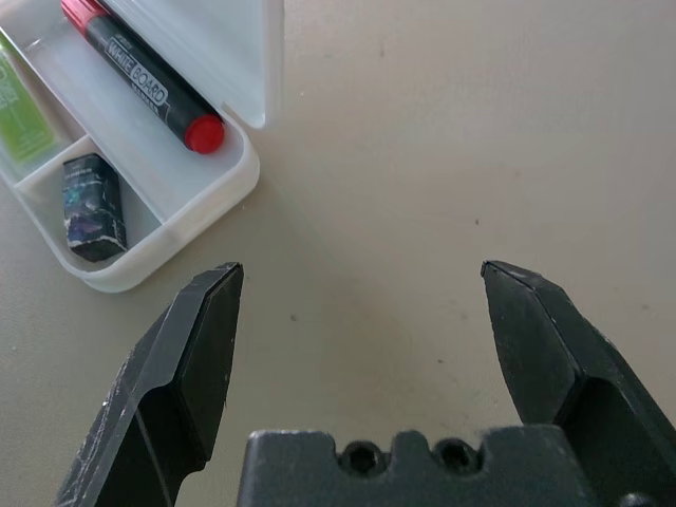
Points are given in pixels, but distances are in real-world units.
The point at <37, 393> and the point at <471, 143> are 7.7 inches apart.
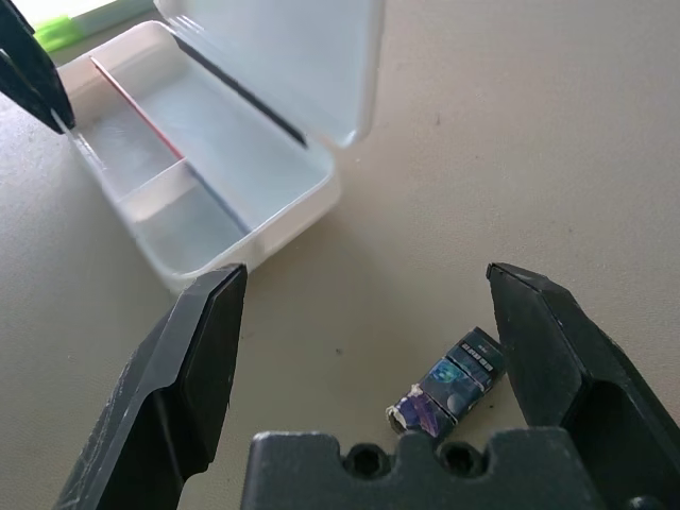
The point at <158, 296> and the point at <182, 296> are 3.7 inches apart.
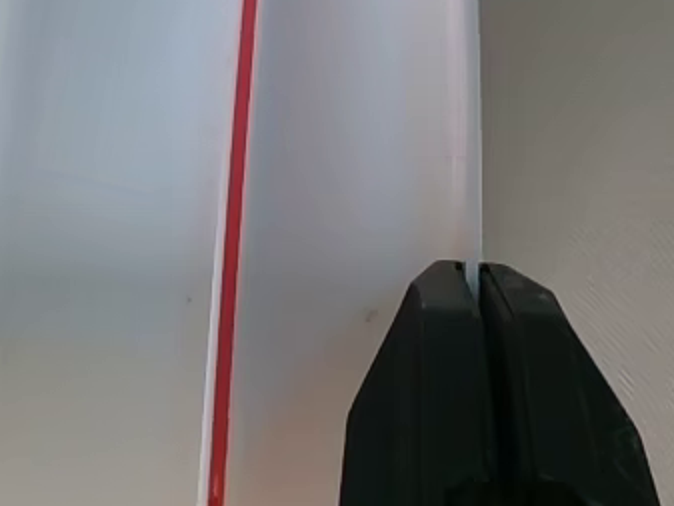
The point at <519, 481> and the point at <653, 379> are 2.5 inches apart.
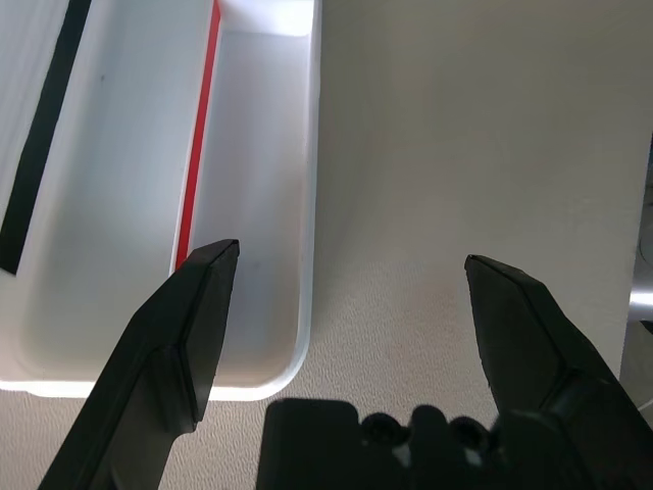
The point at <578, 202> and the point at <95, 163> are 6.9 inches apart.
